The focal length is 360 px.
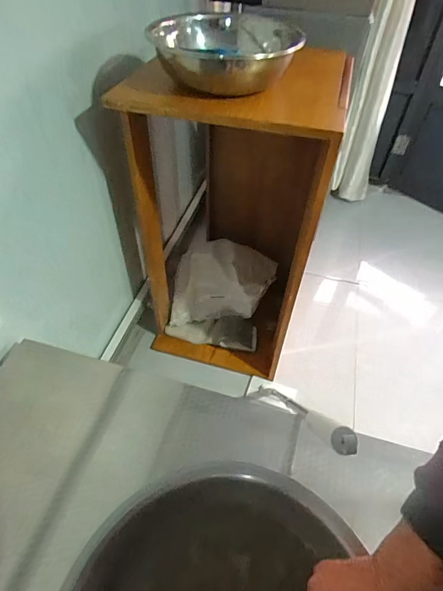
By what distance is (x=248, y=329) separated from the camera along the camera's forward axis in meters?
1.382

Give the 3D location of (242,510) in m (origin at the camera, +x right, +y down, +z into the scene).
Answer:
(0.028, 0.294, 0.495)

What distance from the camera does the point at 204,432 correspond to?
0.601 metres

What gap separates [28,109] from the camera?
75.9 cm

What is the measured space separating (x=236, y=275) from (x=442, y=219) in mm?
1477

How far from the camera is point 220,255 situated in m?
1.303

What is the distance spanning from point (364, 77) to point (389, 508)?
1.735 meters

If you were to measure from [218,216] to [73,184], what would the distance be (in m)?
0.862

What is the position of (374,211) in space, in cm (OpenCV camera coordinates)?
(89.8, -49.7, 213.2)

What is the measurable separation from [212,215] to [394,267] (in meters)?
1.203

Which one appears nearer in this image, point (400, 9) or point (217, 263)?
point (217, 263)

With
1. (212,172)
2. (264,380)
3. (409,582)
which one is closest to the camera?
(409,582)

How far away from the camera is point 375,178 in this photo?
2191 mm

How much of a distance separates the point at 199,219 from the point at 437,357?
1530 mm

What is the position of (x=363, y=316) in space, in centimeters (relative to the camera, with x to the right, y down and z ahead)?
(87.8, 12.8, 224.6)

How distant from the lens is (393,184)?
2.117 metres

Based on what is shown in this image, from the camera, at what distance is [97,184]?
38.43 inches

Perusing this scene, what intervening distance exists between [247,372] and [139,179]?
74.1cm

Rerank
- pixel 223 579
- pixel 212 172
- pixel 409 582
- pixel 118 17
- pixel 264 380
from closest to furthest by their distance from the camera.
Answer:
pixel 409 582 → pixel 223 579 → pixel 118 17 → pixel 264 380 → pixel 212 172

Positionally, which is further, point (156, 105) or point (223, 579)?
point (156, 105)

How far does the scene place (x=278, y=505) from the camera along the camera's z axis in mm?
493

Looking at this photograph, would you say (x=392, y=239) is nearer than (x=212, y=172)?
No

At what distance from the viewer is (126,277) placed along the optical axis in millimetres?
1237
